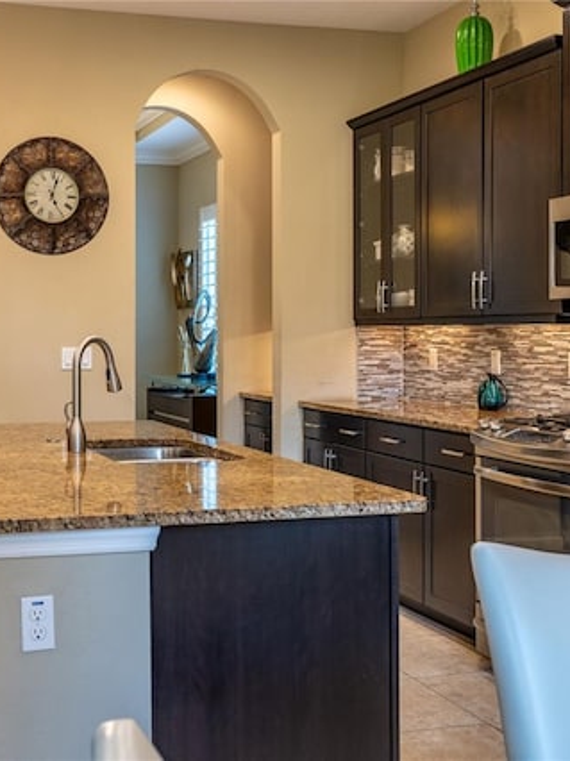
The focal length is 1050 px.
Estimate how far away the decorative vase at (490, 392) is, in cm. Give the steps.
Endpoints: (491, 372), (491, 411)
Actual size ≈ 17.9 cm
Size in pixels = 411 - 372 = 39 px
Distance = focal length · actual size / size in pixels = 1050 · 17.9 / 39 = 481.9 cm
